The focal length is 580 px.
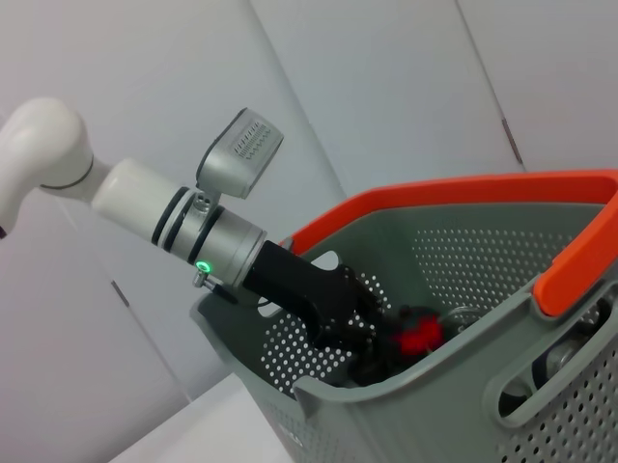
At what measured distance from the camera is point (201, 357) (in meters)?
0.875

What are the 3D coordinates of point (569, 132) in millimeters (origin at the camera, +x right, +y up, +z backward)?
(209, 84, -486)

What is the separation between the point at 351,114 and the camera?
75.6cm

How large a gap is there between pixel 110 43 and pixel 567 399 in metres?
0.680

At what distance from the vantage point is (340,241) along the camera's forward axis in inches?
25.18

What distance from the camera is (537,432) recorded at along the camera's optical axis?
0.338 metres

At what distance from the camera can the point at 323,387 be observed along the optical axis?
1.045 ft

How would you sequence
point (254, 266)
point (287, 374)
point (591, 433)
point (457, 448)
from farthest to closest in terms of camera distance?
point (287, 374) > point (254, 266) > point (591, 433) > point (457, 448)

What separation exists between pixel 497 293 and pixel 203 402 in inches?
17.61

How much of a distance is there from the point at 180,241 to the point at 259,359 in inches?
7.51

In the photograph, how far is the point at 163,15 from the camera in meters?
0.783

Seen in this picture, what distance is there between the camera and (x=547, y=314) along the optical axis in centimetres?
31.5

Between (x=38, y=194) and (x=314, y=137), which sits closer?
(x=38, y=194)

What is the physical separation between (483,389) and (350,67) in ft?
1.573

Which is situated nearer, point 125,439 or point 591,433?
point 591,433

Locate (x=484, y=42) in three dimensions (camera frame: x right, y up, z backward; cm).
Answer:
(14.6, 16.5, -50.8)

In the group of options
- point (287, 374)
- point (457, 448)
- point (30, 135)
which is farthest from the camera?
point (287, 374)

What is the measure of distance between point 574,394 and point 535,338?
0.199 ft

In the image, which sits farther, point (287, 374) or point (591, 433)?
point (287, 374)

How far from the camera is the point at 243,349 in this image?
1.950ft

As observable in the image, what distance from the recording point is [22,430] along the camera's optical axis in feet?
2.585

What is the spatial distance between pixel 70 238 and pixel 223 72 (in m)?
0.308

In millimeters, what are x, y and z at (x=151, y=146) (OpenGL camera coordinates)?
(-224, 120, -804)
